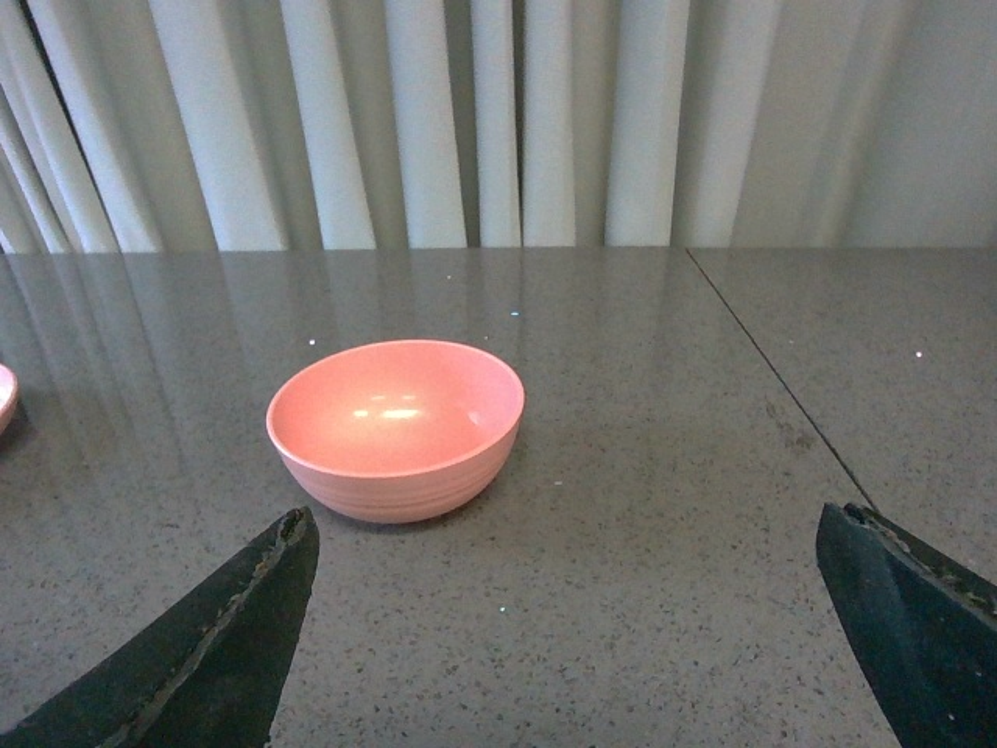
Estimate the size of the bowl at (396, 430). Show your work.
Real span ≈ 12.2 cm
Opposite edges: (268, 432), (516, 432)
Span in pixels = 516 − 268 = 248 px
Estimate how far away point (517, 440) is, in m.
0.389
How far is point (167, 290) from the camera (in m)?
0.607
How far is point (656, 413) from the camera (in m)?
0.412
